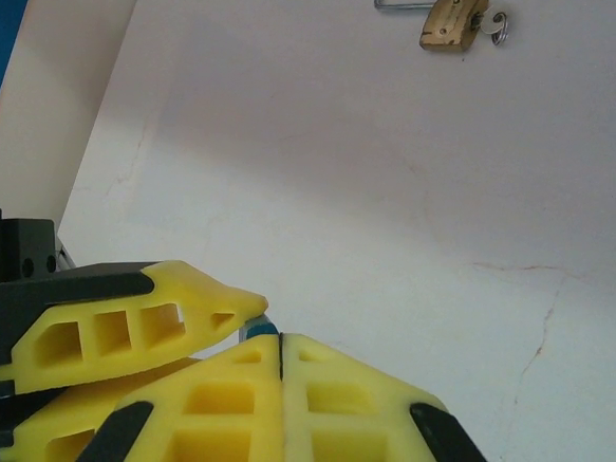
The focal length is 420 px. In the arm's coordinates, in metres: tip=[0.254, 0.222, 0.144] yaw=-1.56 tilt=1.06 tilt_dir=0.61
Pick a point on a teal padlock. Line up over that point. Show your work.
Teal padlock: pixel (264, 325)
Going straight down, the gripper lands at: (493, 355)
Error right in the picture ≈ -0.015 m
Error up in the picture ≈ 0.007 m
Picture right, in the arm's axes = (cos(yaw), sin(yaw)) = (cos(-1.56), sin(-1.56)) = (0.011, -1.000)
Picture up, in the arm's axes = (-sin(yaw), cos(yaw)) = (1.000, 0.011)
Move = error right × picture right + error up × picture up = -0.015 × (0.011, -1.000) + 0.007 × (1.000, 0.011) = (0.007, 0.015) m
Target = tip + move = (0.254, 0.222) + (0.007, 0.015) = (0.261, 0.237) m
Distance to move = √(0.007² + 0.015²) = 0.017 m
Lined up before the move (within 0.02 m)? 0.017 < 0.02, so yes
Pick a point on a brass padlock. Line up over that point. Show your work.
Brass padlock: pixel (454, 20)
Going straight down, the gripper lands at: (493, 355)
Error right in the picture ≈ 0.012 m (as if seen from straight overhead; perspective puts the point's pixel left of the landing spot)
Error up in the picture ≈ 0.167 m
Picture right, in the arm's axes = (cos(yaw), sin(yaw)) = (cos(-1.56), sin(-1.56)) = (0.011, -1.000)
Picture up, in the arm's axes = (-sin(yaw), cos(yaw)) = (1.000, 0.011)
Move = error right × picture right + error up × picture up = 0.012 × (0.011, -1.000) + 0.167 × (1.000, 0.011) = (0.167, -0.010) m
Target = tip + move = (0.254, 0.222) + (0.167, -0.010) = (0.421, 0.212) m
Distance to move = √(0.167² + (-0.010)²) = 0.167 m
Lined up before the move (within 0.02 m)? 0.167 ≥ 0.02, so no
